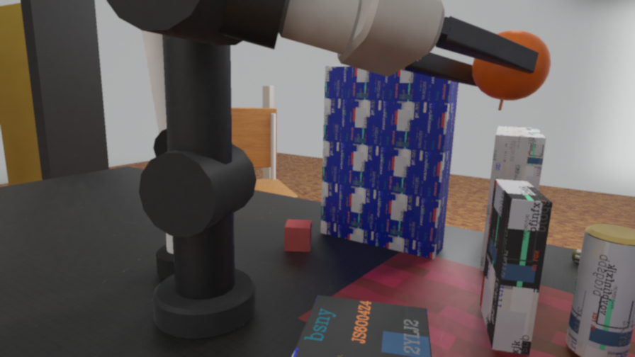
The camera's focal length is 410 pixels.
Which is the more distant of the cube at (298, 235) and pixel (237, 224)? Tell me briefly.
Between the cube at (298, 235) and pixel (237, 224), the object deeper in the scene is pixel (237, 224).
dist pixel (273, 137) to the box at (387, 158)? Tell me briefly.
Between pixel (273, 137) and the box at (387, 158), the distance is 63.6 in.
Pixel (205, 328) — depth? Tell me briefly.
The range from the camera to pixel (205, 328) is 17.0 in.
